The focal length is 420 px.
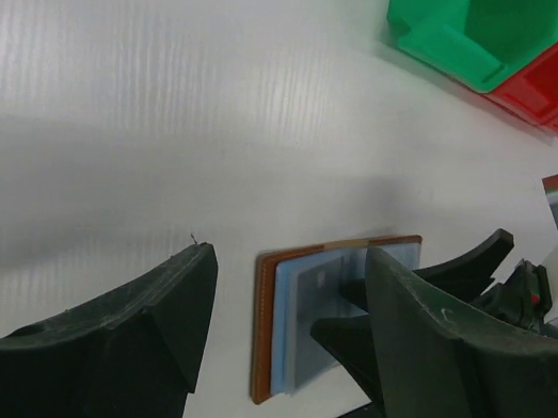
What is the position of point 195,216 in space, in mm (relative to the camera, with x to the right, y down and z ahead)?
(-46, 4, 237)

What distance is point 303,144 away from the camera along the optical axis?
273 millimetres

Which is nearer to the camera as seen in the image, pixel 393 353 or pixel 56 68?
pixel 393 353

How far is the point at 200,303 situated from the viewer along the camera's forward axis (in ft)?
0.422

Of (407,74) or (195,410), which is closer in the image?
(195,410)

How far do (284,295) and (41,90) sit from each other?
7.06 inches

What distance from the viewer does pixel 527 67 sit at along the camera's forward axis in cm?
32.1

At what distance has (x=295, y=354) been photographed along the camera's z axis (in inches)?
11.54

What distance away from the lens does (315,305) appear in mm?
295

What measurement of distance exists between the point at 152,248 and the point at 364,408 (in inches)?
10.15

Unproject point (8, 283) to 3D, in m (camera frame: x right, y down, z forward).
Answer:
(-0.119, 0.033, 0.189)

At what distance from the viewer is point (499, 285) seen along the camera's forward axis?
20.8 centimetres

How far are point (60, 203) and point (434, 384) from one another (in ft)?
0.598

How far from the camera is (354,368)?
0.251 meters

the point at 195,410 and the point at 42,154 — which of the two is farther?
the point at 195,410

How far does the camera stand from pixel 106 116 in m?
0.200

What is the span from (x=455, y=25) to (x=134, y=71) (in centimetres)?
27.8
